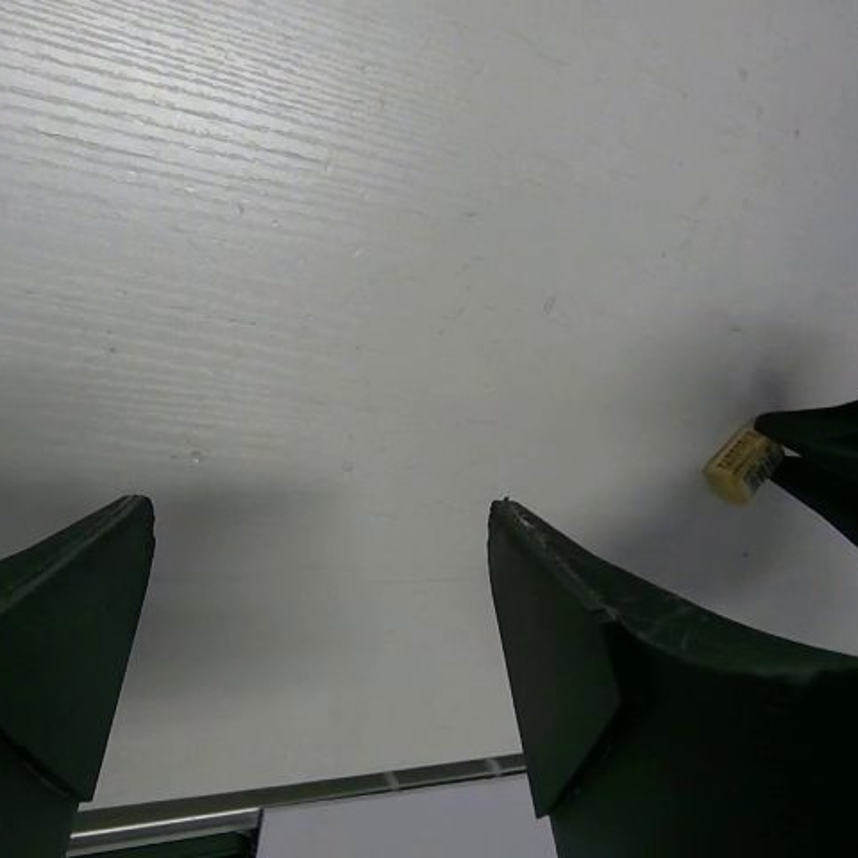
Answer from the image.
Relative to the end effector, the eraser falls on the right.
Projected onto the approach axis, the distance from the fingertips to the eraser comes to 110 millimeters.
